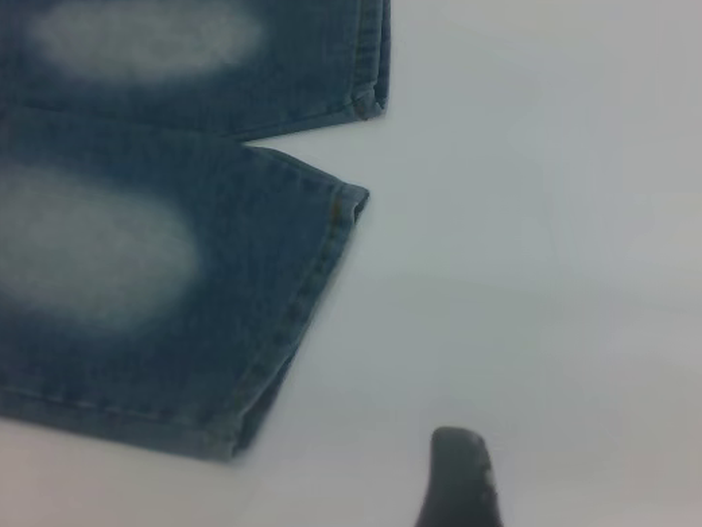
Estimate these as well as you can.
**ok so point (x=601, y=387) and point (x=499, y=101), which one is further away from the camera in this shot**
point (x=499, y=101)

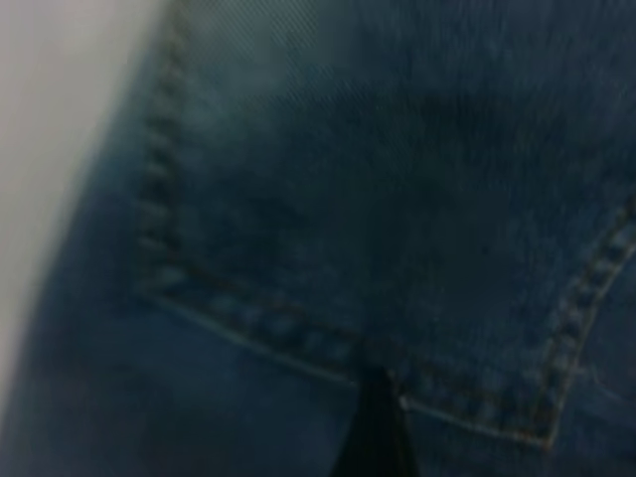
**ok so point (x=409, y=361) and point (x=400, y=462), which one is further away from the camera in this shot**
point (x=409, y=361)

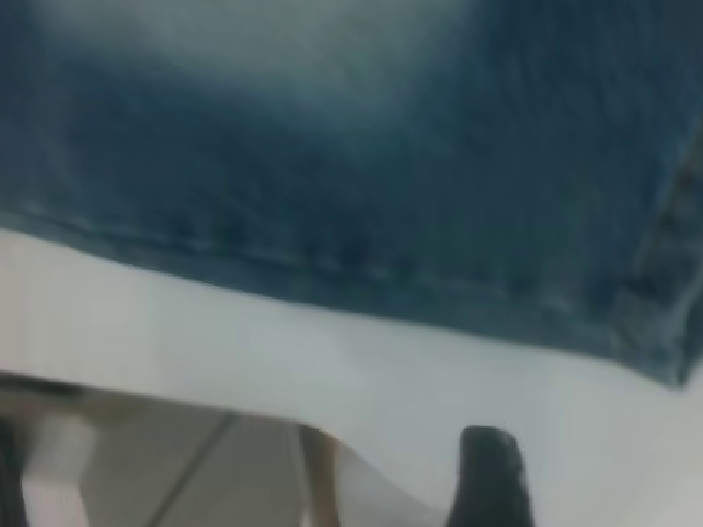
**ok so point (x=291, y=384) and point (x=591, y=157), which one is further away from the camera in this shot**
point (x=291, y=384)

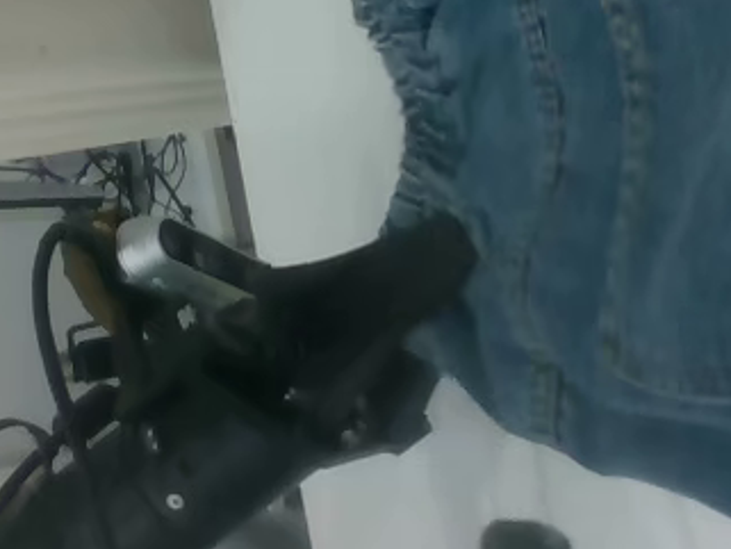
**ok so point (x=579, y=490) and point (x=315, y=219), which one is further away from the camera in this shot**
point (x=315, y=219)

